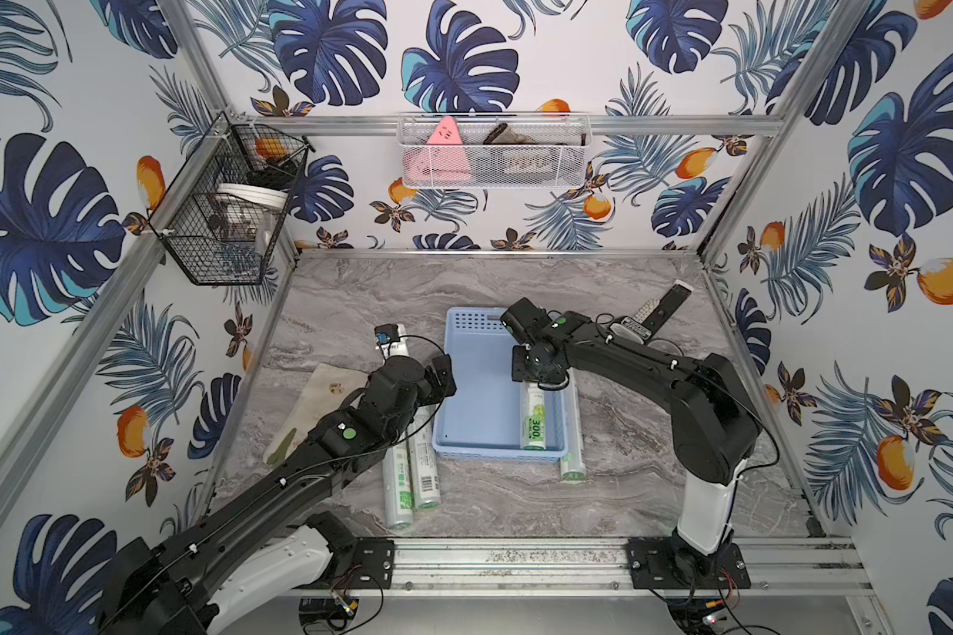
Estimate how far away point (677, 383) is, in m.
0.516
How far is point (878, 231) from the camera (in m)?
0.734
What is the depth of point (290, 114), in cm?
95.8
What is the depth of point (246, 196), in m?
0.806
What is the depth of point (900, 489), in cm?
69.1
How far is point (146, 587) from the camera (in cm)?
40.0
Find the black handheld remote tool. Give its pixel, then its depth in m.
(652, 313), 1.096 m
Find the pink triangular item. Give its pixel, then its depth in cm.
(437, 160), 88.5 cm
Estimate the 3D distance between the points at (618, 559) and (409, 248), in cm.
91.9
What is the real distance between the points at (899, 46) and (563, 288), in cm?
74.5
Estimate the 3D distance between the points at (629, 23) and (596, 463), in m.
0.845
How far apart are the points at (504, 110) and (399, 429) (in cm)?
71.1
